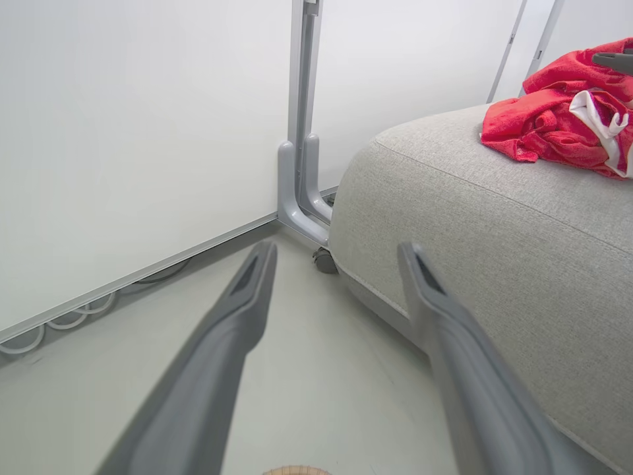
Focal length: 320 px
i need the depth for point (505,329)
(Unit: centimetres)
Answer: Around 35.4 cm.
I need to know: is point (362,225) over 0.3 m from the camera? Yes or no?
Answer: yes
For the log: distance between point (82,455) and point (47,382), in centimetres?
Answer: The distance is about 13.9 cm.
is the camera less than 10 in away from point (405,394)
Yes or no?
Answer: no
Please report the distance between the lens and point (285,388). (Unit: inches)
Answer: It's 19.9 in away.
